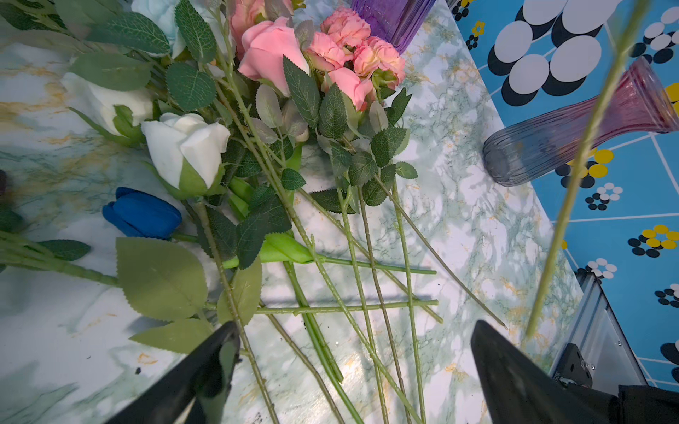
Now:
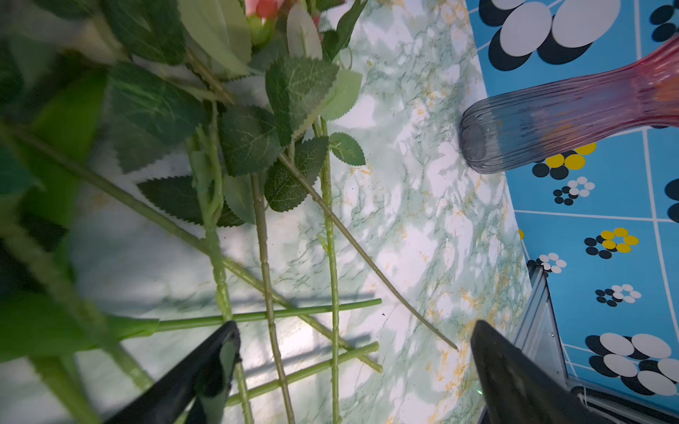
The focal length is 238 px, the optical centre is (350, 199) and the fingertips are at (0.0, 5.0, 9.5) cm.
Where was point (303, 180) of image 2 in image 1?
[385, 188]
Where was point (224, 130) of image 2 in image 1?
[351, 163]
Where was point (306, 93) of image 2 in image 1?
[394, 142]
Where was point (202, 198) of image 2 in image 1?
[340, 197]
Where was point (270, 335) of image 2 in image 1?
[373, 279]
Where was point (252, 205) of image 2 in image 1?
[359, 203]
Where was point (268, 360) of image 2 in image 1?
[374, 293]
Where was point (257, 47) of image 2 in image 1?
[359, 125]
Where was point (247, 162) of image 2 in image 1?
[361, 178]
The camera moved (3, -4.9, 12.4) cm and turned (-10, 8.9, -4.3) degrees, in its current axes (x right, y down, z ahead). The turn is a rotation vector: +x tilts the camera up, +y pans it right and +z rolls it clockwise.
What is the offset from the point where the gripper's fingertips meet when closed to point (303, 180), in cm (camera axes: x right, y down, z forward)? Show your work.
Same point in image 1: (385, 188)
Lens distortion: small
With the camera's turn undone = (385, 188) rotated by (10, -8.9, 4.3) degrees = (350, 147)
Parallax in x = 350 - 303 = 47 px
Pixels from centre = 350 - 350 = 0 px
Depth = (focal length × move right - pixels from centre × move ahead) / parallax = (238 × 3 - 0 × 12.4) / 47 = (714 - 0) / 47 = 714 / 47 = 15.2 cm
Right of the camera = (x - centre x) × depth / focal length = (303 - 350) × 15.2 / 238 = -3.0 cm
Down from the camera = (y - centre y) × depth / focal length = (180 - 199) × 15.2 / 238 = -1.2 cm
Offset = (right, down, depth) - fingertips = (-3.0, -1.2, 15.2) - (0.0, 5.0, 9.5) = (-3.0, -6.2, 5.7) cm
Between the fingers? no
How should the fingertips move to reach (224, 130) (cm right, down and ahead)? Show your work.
Same point in image 1: (351, 163)
Lens distortion: small
With the camera's turn undone = (351, 163) rotated by (10, -8.9, 4.3) degrees = (317, 117)
Parallax in x = 317 - 224 = 93 px
Pixels from centre = 317 - 350 = -33 px
Depth = (focal length × move right - pixels from centre × move ahead) / parallax = (238 × 3 - (-33) × 12.4) / 93 = (714 - (-409.2)) / 93 = 1123.2 / 93 = 12.1 cm
Right of the camera ≈ -6.5 cm
Down from the camera ≈ -3.3 cm
Offset = (right, down, depth) - fingertips = (-6.5, -3.3, 12.1) - (0.0, 5.0, 9.5) = (-6.5, -8.3, 2.6) cm
Between the fingers? no
